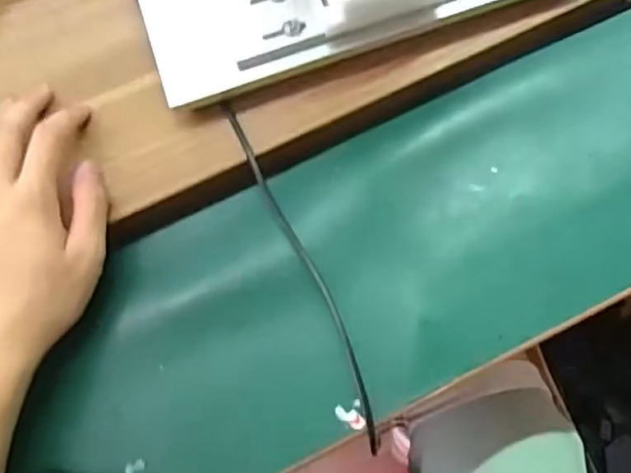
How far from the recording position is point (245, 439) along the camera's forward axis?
40.2 cm

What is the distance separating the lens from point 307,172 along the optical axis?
40.5 cm

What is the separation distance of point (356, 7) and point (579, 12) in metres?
0.179

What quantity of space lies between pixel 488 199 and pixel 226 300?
0.190 m

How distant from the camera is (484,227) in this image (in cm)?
39.6

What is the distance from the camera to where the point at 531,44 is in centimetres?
42.8

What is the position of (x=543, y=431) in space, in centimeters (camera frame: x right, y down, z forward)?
(19.0, 16.1, 50.2)

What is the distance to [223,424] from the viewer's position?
0.401 m

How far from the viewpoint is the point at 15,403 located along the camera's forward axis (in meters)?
0.355

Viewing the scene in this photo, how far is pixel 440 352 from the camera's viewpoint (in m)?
0.379

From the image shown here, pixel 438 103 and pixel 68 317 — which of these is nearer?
pixel 68 317

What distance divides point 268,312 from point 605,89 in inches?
11.23

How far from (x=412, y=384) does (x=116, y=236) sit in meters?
0.207

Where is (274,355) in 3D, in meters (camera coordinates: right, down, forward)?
(-0.027, 0.080, 0.418)

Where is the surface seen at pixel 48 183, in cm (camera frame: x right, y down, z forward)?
(-15.9, -3.2, 37.0)

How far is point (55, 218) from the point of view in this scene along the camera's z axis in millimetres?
367

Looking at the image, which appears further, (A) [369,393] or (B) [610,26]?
(B) [610,26]

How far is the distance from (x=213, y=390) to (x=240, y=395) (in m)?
0.018

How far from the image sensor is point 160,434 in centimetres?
38.6

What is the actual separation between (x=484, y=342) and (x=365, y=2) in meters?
0.222
